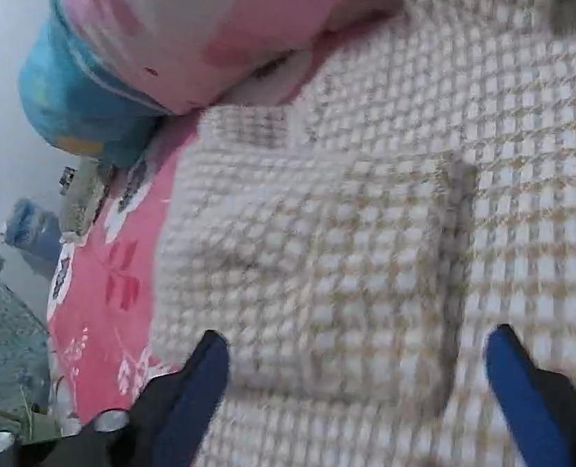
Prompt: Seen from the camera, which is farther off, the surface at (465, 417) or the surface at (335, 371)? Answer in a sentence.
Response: It's the surface at (335, 371).

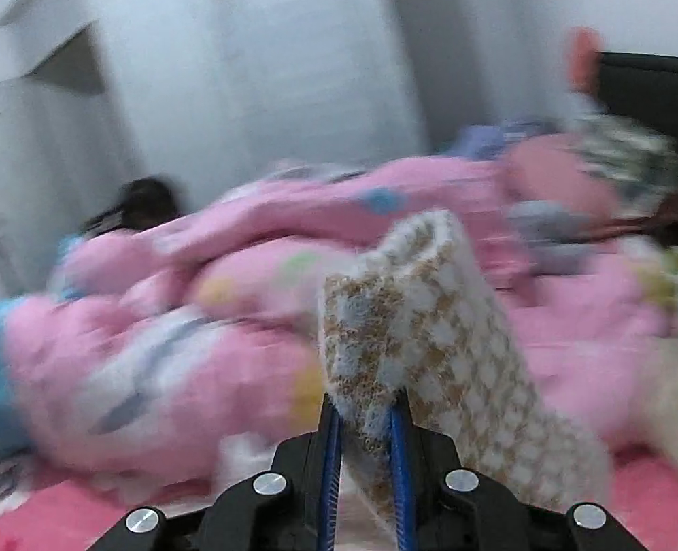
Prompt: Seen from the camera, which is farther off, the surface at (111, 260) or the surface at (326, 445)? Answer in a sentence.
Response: It's the surface at (111, 260).

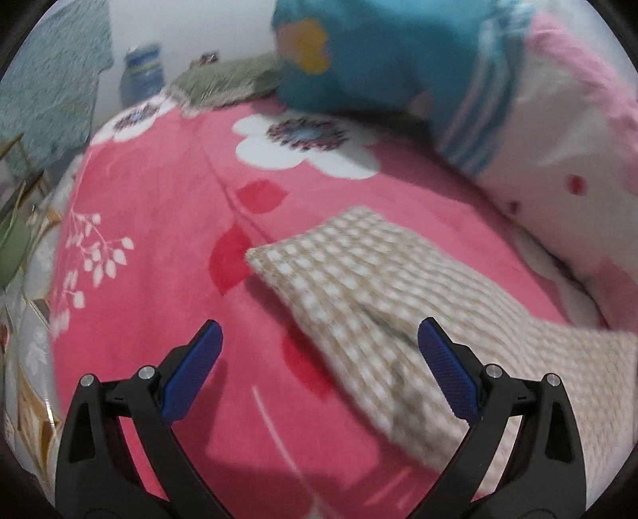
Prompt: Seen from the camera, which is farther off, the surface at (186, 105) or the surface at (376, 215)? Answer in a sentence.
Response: It's the surface at (186, 105).

